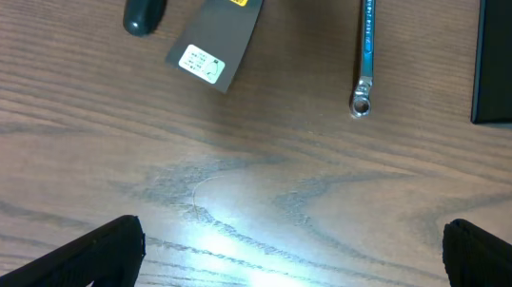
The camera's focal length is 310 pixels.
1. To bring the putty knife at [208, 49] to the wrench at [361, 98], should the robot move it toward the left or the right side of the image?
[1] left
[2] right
[2] right
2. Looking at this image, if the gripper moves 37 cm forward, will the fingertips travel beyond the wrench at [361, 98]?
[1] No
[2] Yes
[2] Yes
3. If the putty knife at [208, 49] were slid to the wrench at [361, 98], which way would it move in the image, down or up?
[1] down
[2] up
[1] down
